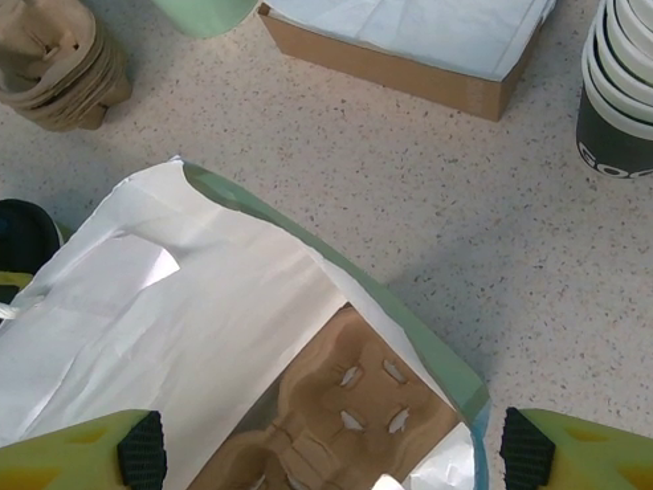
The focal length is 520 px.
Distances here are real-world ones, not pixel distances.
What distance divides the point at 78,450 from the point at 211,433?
0.282 metres

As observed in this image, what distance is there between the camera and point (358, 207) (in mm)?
416

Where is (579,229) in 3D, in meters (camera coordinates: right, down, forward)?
(0.180, -0.011, 0.367)

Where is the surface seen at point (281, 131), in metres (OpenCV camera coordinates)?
(-0.039, -0.099, 0.452)

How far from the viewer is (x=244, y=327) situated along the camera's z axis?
0.289 meters

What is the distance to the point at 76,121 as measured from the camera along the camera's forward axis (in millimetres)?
460

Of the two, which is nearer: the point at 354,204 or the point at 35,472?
the point at 35,472

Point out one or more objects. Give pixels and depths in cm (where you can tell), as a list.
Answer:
- brown cup carrier [335, 448]: 36.2 cm
- bag [162, 315]

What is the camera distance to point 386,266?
39.9 cm

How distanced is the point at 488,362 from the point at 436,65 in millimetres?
213

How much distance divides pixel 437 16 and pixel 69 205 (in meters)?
0.374

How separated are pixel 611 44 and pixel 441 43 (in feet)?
0.495

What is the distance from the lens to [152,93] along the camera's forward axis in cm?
50.1

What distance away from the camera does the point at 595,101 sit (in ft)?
0.935

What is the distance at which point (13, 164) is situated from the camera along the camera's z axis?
0.529 m

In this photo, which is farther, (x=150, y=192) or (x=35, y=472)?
(x=150, y=192)

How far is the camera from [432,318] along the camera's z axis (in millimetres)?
380
